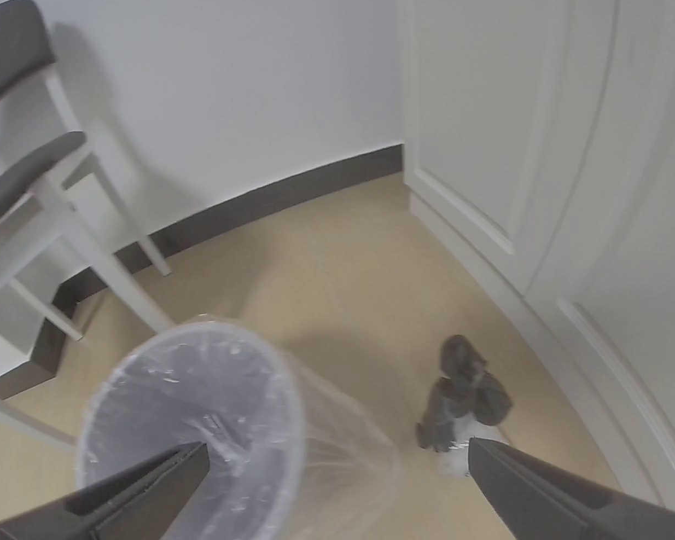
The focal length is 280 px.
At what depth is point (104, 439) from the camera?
197mm

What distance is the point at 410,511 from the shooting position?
0.287 meters

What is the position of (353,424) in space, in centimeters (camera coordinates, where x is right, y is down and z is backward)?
(1.4, 13.0, -21.9)

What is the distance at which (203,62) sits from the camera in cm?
52.9

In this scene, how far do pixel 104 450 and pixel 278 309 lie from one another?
40.6cm

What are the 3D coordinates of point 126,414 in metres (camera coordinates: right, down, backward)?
(-0.221, 0.144, -0.227)

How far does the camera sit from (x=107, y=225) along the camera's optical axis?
0.652 meters

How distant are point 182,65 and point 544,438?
3.208ft

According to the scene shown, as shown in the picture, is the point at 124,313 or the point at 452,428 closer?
the point at 452,428

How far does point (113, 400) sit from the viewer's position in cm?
22.1

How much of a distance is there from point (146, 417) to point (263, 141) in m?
0.672

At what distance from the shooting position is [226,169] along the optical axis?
71.3 centimetres

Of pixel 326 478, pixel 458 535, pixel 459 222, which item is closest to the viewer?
pixel 326 478

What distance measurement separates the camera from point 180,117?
587 mm

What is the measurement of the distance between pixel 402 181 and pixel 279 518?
0.869 m

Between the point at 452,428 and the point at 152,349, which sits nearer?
the point at 152,349

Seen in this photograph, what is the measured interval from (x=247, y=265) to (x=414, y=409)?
50.7 centimetres

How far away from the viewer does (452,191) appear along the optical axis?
1.651ft

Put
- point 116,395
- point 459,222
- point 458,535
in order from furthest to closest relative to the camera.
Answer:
point 459,222
point 458,535
point 116,395

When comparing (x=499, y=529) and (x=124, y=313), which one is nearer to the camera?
(x=499, y=529)

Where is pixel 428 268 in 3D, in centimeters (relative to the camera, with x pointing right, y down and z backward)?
(19.1, -0.6, -58.7)

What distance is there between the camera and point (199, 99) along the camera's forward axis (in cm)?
57.9

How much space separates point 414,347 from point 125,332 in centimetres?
68.2
